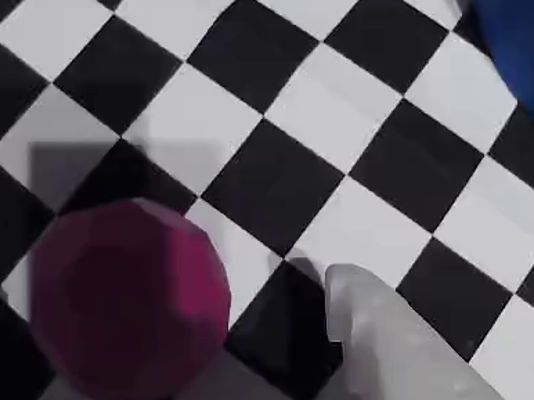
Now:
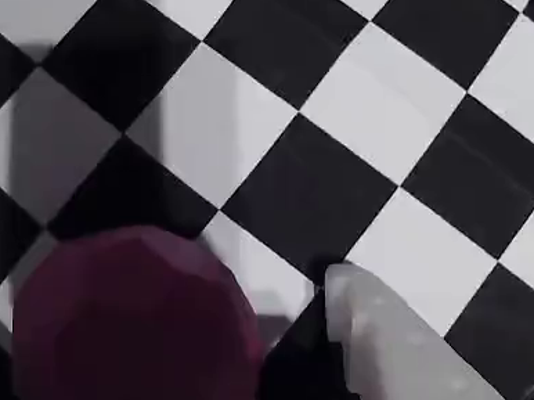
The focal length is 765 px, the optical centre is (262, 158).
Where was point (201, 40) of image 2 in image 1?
[184, 61]
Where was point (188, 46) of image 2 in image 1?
[173, 66]
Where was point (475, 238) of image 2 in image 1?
[412, 216]
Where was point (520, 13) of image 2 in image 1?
[450, 31]
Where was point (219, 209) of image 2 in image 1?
[199, 196]
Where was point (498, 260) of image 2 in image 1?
[433, 234]
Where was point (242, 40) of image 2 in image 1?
[217, 60]
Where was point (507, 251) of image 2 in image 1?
[439, 226]
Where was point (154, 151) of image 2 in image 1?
[145, 151]
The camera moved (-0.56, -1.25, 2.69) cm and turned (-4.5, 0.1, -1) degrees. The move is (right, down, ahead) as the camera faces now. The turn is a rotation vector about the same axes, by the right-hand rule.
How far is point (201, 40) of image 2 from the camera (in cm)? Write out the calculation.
Match in image 1: (184, 61)
Lens distortion: small
Corrected for the turn = (184, 61) rotated by (4.5, -0.1, 1) degrees = (184, -2)
Parallax in y = -2 - 40 = -42 px
Pixels from centre = -2 - 158 = -160 px
Depth = (focal length * move down - pixels from centre * move ahead) / parallax = (765 * (-1.25) - (-160) * 2.69) / (-42) = (-956.25 - (-430.4)) / (-42) = -525.85 / (-42) = 12.5 cm
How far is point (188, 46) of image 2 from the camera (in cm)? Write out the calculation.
Match in image 1: (173, 66)
Lens distortion: small
Corrected for the turn = (173, 66) rotated by (4.5, -0.1, 1) degrees = (173, 3)
Parallax in y = 3 - 46 = -43 px
Pixels from centre = 3 - 158 = -155 px
Depth = (focal length * move down - pixels from centre * move ahead) / parallax = (765 * (-1.25) - (-155) * 2.69) / (-43) = (-956.25 - (-416.95)) / (-43) = -539.3 / (-43) = 12.5 cm
